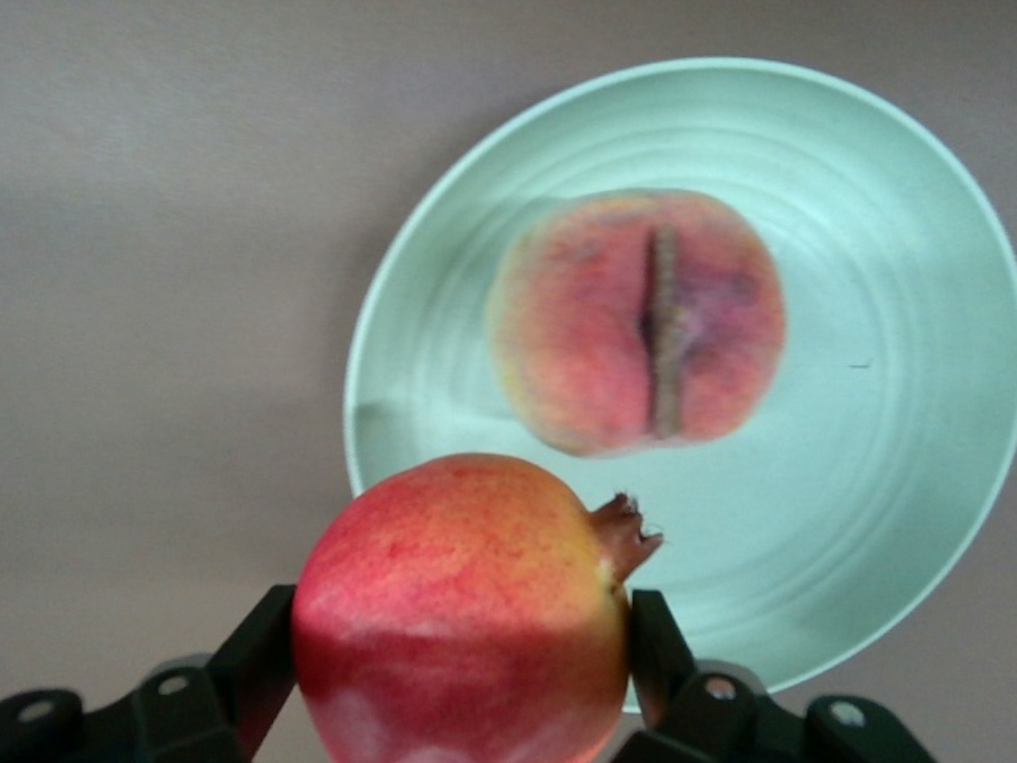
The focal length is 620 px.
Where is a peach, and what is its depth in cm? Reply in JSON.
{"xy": [636, 323], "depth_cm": 14.5}
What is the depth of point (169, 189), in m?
0.199
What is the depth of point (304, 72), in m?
0.192
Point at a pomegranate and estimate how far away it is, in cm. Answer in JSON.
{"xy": [464, 611], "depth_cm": 12.0}
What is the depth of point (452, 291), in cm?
20.1
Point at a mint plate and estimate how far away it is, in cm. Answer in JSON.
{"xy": [890, 526], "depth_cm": 23.3}
